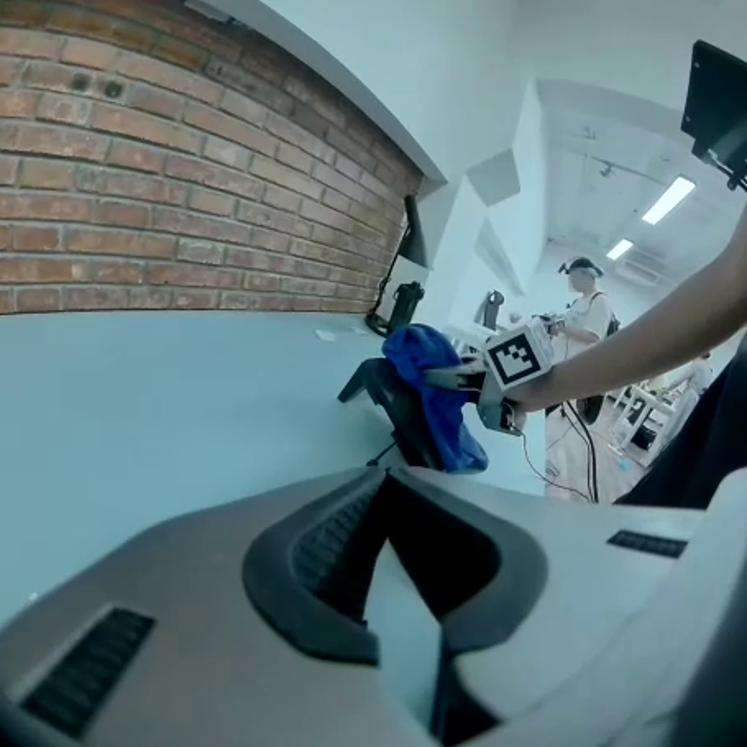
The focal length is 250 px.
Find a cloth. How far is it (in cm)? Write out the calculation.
Position in the image: (416, 347)
Edge pixels: (406, 327), (482, 469)
Apparent size = sqrt((482 - 406)^2 + (469 - 327)^2) = 161 px
Real size ≈ 26.1 cm
Distance = focal length * real size / apparent size = 250 * 26.1 / 161 = 40.5 cm
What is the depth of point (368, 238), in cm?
92.2
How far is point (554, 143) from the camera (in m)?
2.273
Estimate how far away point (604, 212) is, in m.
3.162
